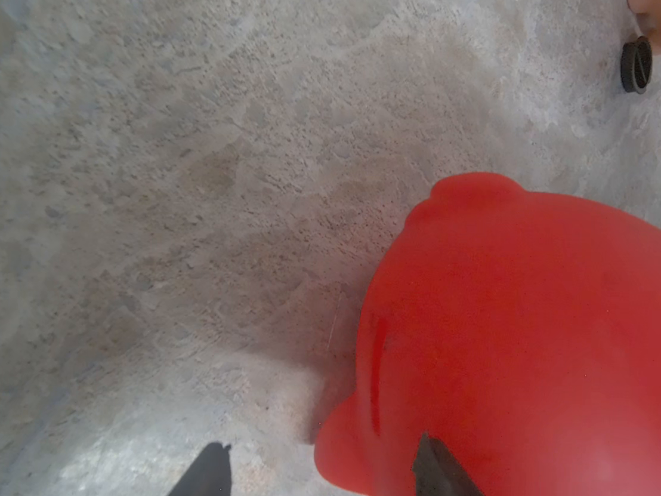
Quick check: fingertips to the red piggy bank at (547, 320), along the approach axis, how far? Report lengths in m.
0.014 meters.
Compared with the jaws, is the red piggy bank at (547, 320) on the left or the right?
Easy: right.
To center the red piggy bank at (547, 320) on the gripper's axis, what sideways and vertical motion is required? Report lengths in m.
It's 0.053 meters right and 0.026 meters up in the gripper's frame.
